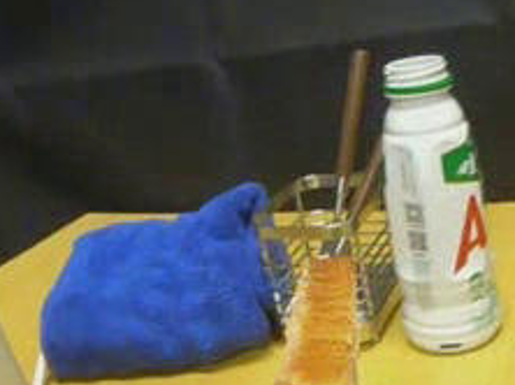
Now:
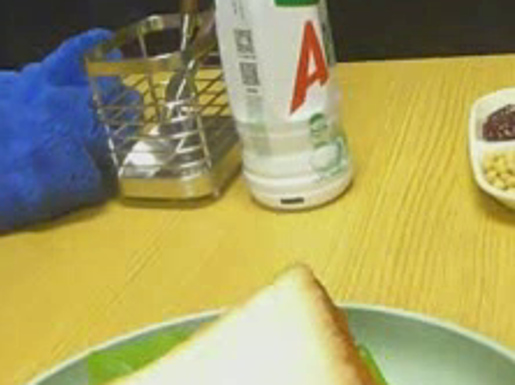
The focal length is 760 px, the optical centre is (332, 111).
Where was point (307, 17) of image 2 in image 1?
[471, 192]
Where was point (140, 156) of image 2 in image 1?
[298, 302]
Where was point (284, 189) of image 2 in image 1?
[443, 336]
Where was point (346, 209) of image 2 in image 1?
[498, 351]
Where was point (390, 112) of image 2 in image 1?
out of view
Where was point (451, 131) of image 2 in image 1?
out of view
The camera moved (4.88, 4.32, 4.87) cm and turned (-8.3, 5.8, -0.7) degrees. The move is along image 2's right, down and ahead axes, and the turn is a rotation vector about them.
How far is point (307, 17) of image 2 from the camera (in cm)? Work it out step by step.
Match in image 1: (471, 192)
Lens distortion: too large to triangulate
Depth: about 39.9 cm
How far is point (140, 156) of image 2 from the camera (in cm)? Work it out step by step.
Match in image 1: (298, 302)
Lens distortion: too large to triangulate
Depth: about 46.2 cm
